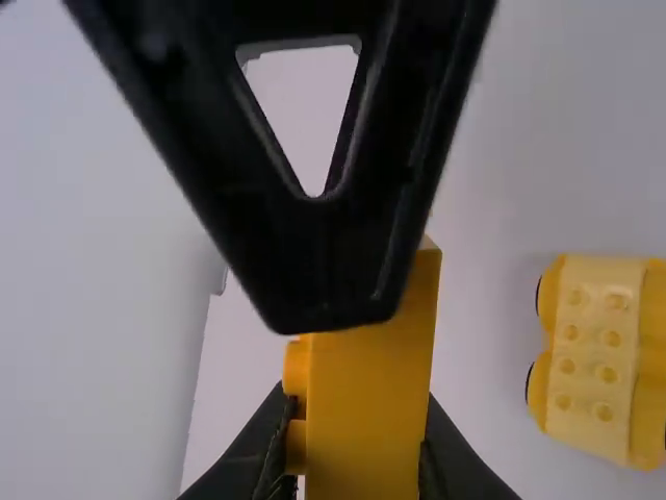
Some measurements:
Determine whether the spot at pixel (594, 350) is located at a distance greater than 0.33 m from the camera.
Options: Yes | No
No

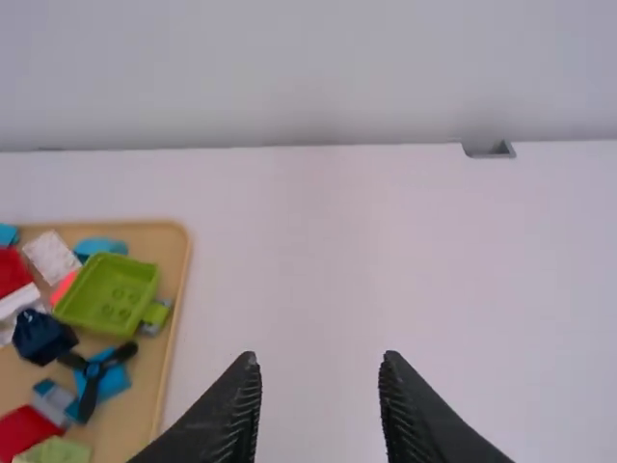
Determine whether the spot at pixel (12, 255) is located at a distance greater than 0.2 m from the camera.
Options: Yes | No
Yes

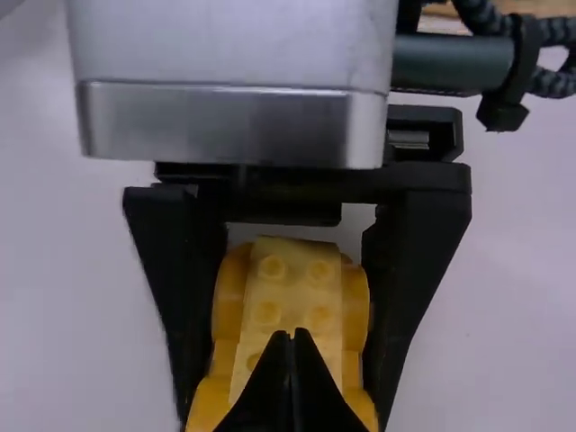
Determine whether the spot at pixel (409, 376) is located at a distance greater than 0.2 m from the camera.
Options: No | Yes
No

